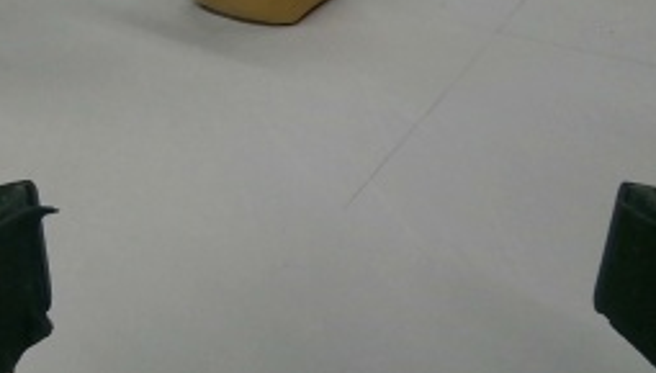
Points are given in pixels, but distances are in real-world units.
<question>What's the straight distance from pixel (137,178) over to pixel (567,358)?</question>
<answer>about 14.5 centimeters</answer>
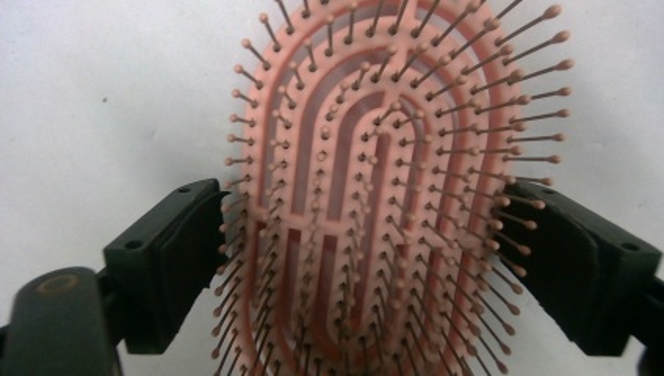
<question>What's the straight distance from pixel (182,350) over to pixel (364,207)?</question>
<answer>about 8.0 centimeters</answer>
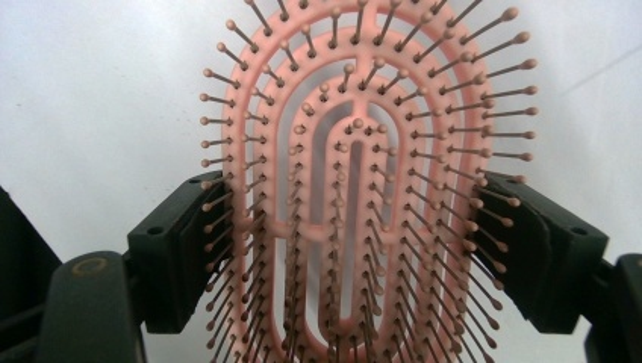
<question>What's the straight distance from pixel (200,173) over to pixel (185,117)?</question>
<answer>about 2.3 centimeters</answer>
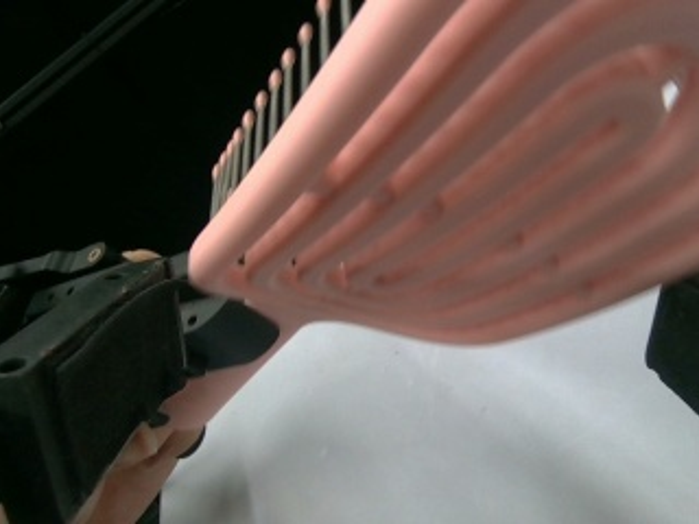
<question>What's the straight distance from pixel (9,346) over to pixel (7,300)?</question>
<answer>about 13.0 centimeters</answer>
